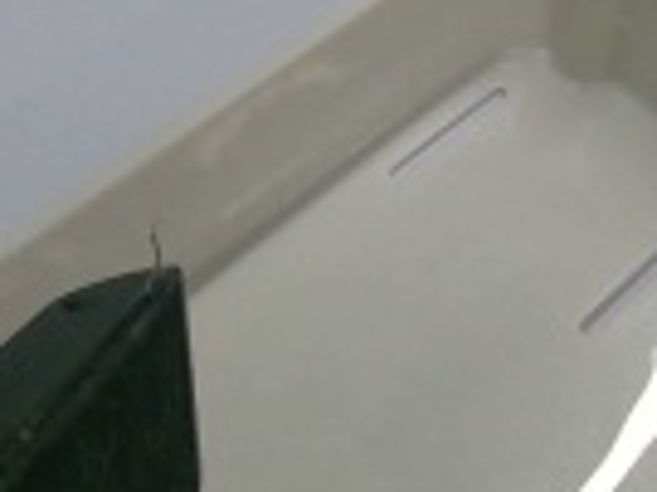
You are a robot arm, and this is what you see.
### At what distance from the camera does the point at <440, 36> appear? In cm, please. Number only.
23.1

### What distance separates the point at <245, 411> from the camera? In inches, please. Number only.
8.1

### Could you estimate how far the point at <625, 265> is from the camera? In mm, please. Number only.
215

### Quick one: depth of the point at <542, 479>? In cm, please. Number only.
19.2

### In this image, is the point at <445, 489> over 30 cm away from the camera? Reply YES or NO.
NO

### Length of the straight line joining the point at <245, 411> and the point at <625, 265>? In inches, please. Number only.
3.2

